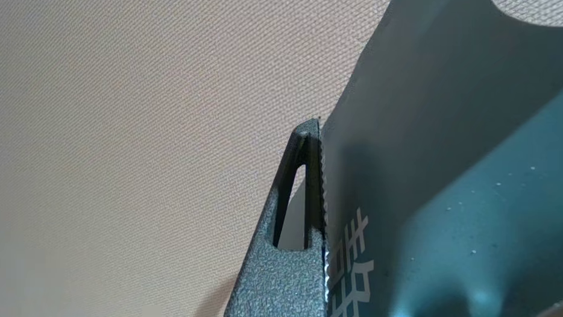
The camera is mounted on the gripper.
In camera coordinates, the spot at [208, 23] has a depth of 17 centimetres.
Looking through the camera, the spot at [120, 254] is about 24 centimetres away.
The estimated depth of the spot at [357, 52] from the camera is 14 centimetres.
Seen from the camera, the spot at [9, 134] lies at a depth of 26 centimetres.
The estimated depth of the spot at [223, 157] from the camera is 19 centimetres.
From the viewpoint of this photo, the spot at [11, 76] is 24 centimetres away.
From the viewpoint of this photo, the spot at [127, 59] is 20 centimetres away.
